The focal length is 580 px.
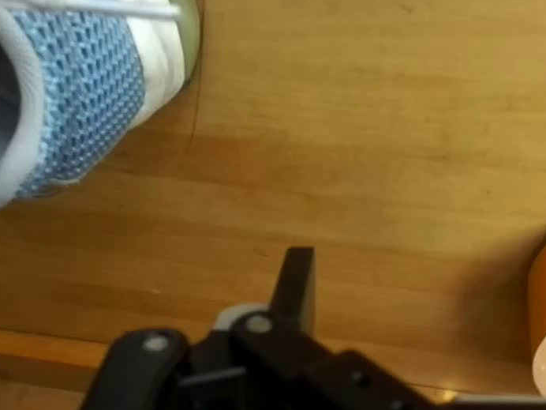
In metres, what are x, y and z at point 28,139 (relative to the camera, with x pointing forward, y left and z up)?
(0.163, 0.063, 0.017)

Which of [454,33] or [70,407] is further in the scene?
[70,407]

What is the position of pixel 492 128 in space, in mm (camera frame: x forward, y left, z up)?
(231, -91, 32)

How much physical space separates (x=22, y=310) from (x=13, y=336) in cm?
3.4

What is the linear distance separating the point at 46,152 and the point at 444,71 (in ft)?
0.470

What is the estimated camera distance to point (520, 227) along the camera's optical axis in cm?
26.3

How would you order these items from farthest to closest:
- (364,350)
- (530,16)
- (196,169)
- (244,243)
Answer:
1. (364,350)
2. (244,243)
3. (196,169)
4. (530,16)

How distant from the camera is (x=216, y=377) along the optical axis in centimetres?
11.3

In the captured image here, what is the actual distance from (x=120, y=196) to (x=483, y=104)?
19.1 centimetres

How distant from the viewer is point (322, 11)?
0.717 ft

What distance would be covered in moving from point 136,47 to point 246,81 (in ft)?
0.186

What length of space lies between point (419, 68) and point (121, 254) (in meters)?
0.210

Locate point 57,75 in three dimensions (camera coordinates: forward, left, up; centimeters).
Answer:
(16.6, 5.7, 3.5)

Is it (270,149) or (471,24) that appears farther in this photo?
(270,149)

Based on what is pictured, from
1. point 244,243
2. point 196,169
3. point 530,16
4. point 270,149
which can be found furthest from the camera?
point 244,243

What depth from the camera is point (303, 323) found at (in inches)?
5.05

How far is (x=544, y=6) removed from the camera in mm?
194

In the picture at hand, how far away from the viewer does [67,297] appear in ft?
1.300

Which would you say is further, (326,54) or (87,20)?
(326,54)

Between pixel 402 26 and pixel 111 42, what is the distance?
0.335 ft

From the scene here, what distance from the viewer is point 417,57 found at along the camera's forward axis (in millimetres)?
220

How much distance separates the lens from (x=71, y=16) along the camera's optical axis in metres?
0.169

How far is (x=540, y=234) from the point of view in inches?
10.33
